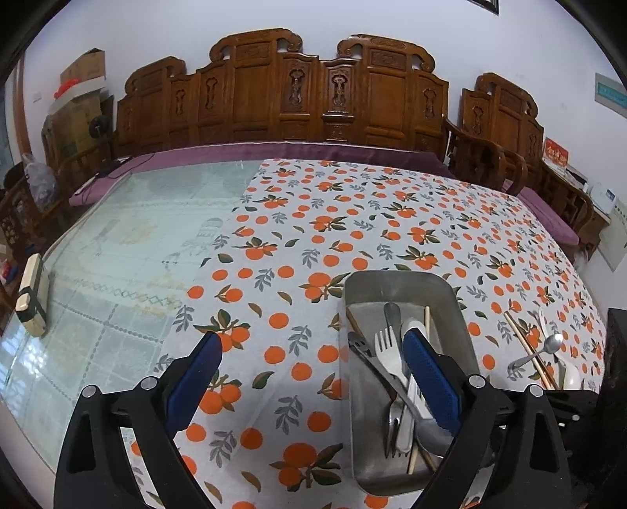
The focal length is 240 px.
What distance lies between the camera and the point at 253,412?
18.6 cm

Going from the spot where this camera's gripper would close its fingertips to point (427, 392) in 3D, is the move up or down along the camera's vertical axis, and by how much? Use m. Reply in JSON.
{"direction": "down", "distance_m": 0.018}

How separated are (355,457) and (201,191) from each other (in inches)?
21.74

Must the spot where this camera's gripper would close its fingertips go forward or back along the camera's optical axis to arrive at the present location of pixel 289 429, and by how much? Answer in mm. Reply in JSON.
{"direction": "forward", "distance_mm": 47}

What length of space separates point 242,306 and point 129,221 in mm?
379

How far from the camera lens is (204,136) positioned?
44.35 inches

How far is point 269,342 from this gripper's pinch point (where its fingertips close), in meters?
0.128

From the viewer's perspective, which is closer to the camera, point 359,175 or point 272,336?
point 272,336

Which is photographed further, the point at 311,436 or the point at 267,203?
the point at 267,203

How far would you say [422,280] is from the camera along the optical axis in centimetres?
25.0

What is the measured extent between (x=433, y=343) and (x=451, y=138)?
3.799 feet

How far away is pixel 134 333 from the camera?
236 millimetres

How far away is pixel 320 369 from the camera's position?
22.1cm

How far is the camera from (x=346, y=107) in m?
1.024

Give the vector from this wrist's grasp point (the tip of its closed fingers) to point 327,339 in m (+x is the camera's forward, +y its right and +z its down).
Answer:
(0.116, 0.015, 0.042)

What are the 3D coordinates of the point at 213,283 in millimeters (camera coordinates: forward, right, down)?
(295, -129, 22)

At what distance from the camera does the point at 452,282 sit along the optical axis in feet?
1.008

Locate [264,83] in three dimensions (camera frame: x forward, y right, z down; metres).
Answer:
(0.978, -0.254, -0.957)

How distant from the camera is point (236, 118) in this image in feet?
3.537

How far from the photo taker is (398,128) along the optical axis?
104.6 cm

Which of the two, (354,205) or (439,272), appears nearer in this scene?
(439,272)

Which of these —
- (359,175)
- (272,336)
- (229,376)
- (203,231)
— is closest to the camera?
(229,376)

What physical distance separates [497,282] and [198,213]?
1.799ft

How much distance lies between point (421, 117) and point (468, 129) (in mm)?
302

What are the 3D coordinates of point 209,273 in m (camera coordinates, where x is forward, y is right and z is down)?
(0.306, -0.141, 0.009)

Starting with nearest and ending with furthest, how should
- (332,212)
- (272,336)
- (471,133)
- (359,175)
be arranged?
1. (272,336)
2. (332,212)
3. (359,175)
4. (471,133)

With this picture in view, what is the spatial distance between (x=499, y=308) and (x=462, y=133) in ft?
3.077
